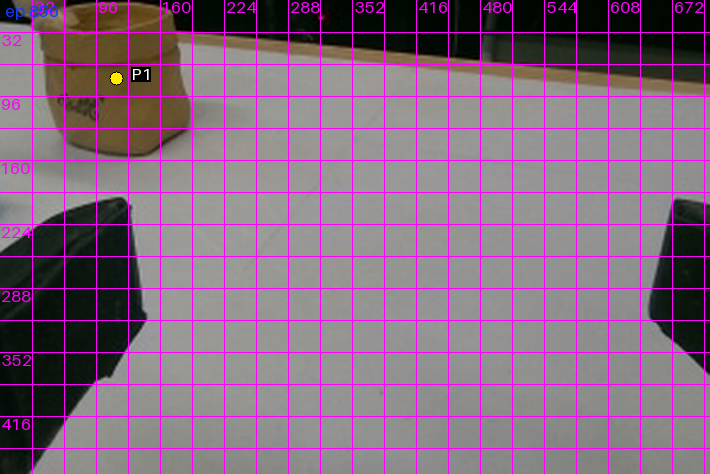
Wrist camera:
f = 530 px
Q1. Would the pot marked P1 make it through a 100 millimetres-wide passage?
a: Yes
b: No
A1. a: Yes

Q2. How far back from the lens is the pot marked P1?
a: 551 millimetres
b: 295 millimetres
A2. b: 295 millimetres

